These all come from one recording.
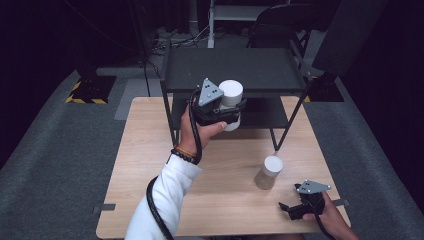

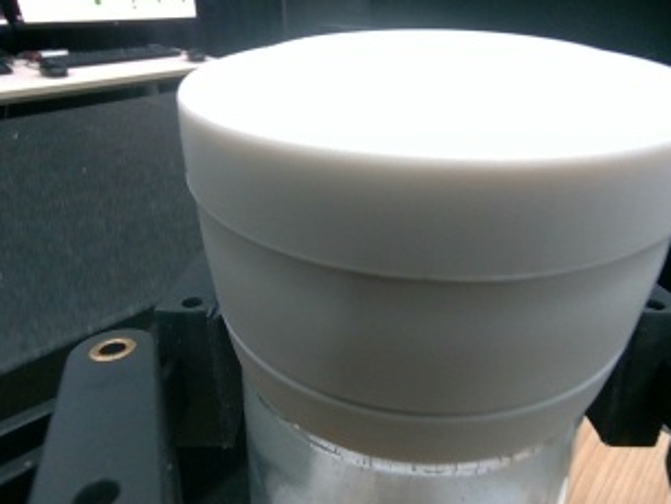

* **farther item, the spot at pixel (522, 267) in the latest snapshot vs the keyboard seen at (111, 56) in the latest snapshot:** The keyboard seen at (111, 56) in the latest snapshot
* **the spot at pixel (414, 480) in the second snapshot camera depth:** 64 millimeters
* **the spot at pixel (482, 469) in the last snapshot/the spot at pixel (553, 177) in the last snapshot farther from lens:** The spot at pixel (482, 469) in the last snapshot
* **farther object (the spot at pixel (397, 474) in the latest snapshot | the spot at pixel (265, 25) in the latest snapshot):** The spot at pixel (265, 25) in the latest snapshot
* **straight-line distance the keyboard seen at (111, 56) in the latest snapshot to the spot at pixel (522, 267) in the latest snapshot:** 2300 millimeters
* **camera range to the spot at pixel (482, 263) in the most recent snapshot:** 47 millimeters
